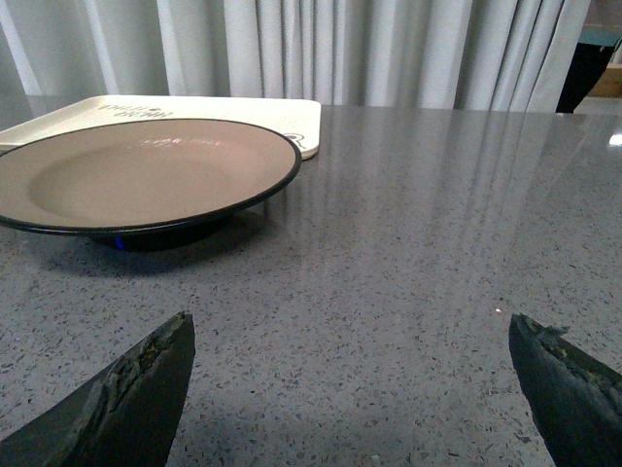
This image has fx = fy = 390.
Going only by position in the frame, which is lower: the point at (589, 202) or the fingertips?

the fingertips

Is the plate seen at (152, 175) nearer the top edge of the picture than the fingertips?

yes

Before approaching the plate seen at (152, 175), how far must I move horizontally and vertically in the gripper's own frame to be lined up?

left: 149 mm; down: 52 mm

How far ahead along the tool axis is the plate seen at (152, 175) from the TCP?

about 244 mm

